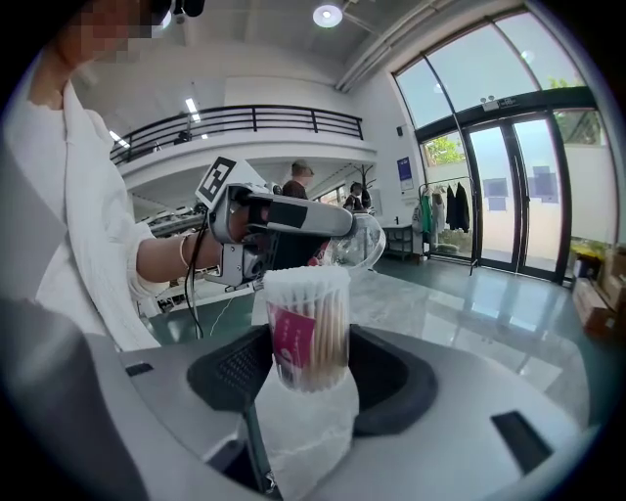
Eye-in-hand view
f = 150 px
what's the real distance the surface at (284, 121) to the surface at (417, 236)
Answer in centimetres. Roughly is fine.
approx. 351 cm

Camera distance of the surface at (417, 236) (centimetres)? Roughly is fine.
approx. 254 cm

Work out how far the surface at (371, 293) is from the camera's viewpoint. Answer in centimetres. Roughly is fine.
approx. 58 cm

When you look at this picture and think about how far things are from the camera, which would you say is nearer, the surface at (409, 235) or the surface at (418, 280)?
the surface at (418, 280)

